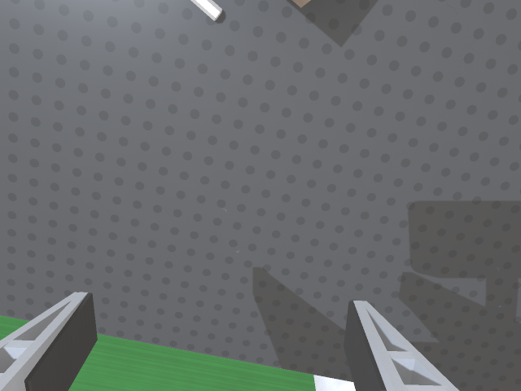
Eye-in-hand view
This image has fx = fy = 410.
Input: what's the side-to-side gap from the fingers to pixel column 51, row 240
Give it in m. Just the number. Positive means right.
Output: -0.116
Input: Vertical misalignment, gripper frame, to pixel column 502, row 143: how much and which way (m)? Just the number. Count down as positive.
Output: -0.033
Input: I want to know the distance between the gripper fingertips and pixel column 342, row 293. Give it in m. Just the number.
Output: 0.151
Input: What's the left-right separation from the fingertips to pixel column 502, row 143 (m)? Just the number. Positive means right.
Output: +0.146
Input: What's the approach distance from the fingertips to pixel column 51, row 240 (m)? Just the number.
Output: 0.119
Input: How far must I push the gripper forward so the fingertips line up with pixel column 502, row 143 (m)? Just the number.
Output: 0.115
